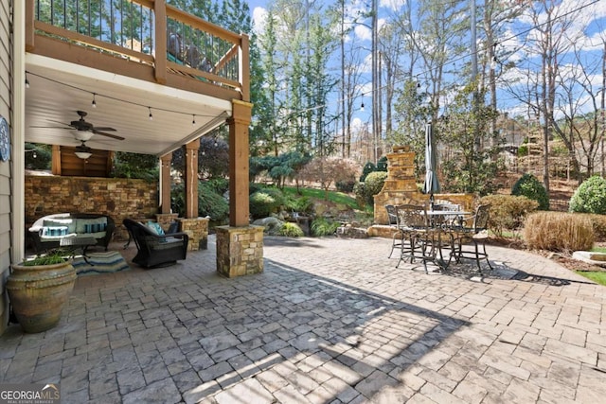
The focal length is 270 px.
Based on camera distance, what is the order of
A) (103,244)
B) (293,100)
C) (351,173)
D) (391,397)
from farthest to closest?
(293,100), (351,173), (103,244), (391,397)

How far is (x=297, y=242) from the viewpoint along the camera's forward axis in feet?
23.7

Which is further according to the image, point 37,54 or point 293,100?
point 293,100

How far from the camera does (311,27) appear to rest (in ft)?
54.7

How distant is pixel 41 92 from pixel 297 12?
56.3ft

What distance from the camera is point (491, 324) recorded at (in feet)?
8.29

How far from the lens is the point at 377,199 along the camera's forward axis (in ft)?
27.2

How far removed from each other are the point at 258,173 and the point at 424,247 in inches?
408

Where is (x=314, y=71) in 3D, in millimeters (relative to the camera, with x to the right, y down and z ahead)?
(717, -7914, 16625)

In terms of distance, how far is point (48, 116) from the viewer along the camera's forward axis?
464cm

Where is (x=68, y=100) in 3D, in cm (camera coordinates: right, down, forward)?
(-333, -144, 390)

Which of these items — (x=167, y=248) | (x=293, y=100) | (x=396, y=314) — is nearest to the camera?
(x=396, y=314)

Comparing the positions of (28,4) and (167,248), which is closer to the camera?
(28,4)

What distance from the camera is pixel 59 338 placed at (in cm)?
231

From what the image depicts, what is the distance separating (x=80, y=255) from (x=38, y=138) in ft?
10.2

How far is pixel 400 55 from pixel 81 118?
17.8 metres

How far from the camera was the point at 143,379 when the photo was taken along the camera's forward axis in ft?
5.77

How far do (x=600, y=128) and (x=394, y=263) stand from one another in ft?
43.7

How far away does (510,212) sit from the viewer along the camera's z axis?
268 inches

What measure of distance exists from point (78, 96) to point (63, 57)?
89 cm

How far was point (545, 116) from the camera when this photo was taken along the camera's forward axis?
1162 cm

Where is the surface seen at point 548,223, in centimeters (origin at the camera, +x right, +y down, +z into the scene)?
(480, 43, 537)

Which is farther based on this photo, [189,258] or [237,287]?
[189,258]
